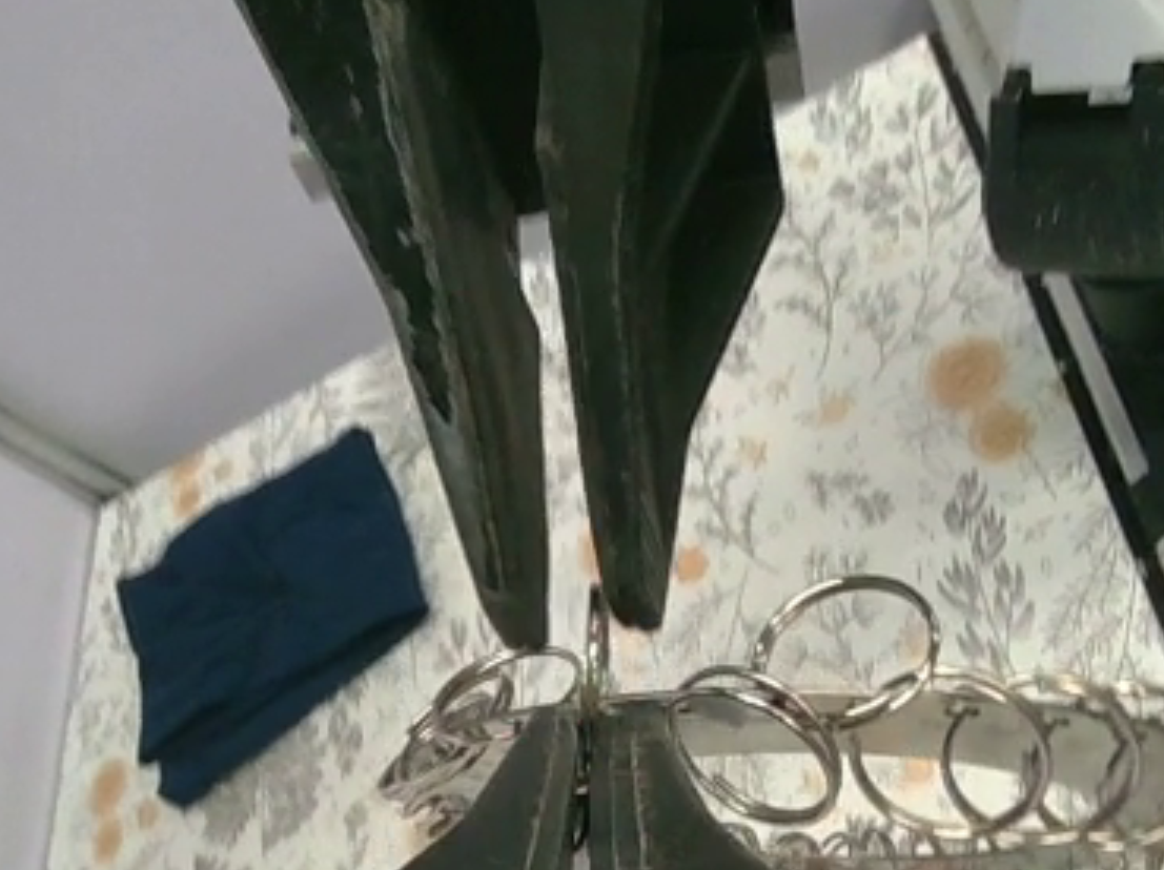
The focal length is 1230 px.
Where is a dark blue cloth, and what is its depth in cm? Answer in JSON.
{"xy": [291, 584], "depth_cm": 75.1}
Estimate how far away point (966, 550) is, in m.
0.546
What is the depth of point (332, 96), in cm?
13.3
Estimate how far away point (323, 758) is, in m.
0.716
